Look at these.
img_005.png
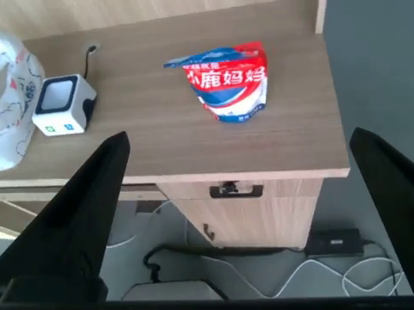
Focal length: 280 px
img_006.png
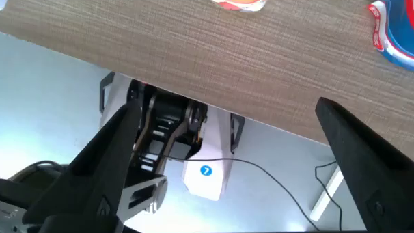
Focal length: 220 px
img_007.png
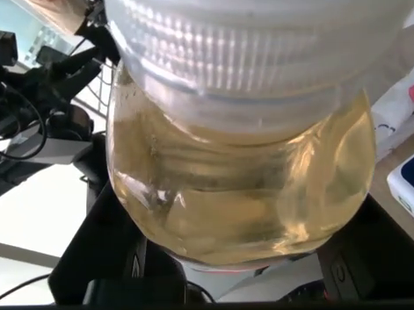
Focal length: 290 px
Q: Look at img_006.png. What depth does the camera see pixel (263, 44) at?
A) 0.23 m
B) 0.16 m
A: A
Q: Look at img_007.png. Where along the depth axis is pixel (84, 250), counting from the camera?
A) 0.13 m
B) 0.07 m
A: B
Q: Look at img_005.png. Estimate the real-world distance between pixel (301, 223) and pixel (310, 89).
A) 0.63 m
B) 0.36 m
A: B
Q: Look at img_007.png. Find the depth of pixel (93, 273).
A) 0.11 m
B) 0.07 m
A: B
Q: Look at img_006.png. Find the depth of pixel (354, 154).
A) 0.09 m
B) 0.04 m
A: A
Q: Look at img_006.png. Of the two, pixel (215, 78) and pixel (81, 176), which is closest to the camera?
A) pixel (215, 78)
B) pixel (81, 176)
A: B
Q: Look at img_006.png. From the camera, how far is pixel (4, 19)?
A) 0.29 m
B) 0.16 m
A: A
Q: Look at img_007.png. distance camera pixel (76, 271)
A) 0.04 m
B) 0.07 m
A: B
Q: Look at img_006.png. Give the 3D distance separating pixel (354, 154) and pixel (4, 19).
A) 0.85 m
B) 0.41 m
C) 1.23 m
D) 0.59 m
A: B
